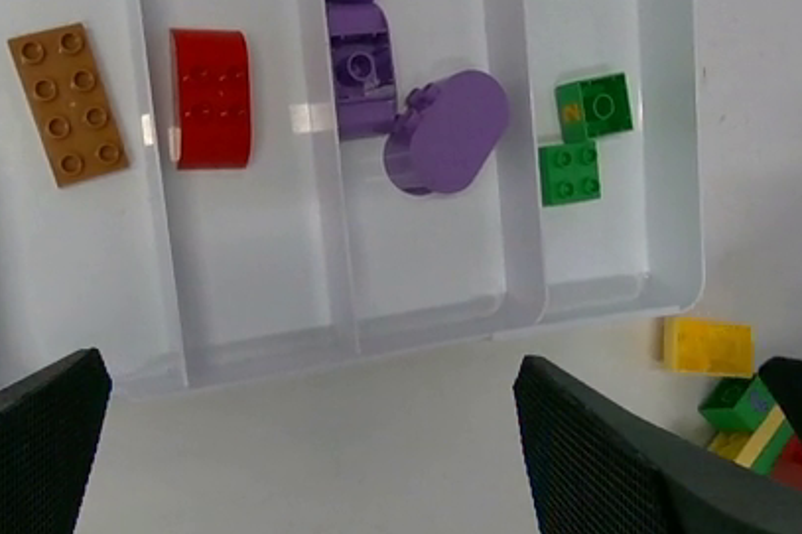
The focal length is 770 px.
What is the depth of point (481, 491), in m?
0.426
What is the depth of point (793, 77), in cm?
48.0
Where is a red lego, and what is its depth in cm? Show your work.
Pixel: (211, 58)
Edge pixels: (210, 31), (215, 169)
Size in pixels = √((215 − 210)² + (169 − 31)²) = 138 px
True size ≈ 6.0 cm
Distance from the camera = focal length × true size ÷ size in pixels = 770 × 6.0 ÷ 138 = 33.5 cm
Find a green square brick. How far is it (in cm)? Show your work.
Pixel: (566, 166)
Edge pixels: (566, 144), (572, 201)
Size in pixels = √((572 − 566)² + (201 − 144)²) = 57 px
True size ≈ 3.0 cm
Distance from the camera = focal length × true size ÷ size in pixels = 770 × 3.0 ÷ 57 = 40.5 cm
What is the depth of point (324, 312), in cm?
38.1
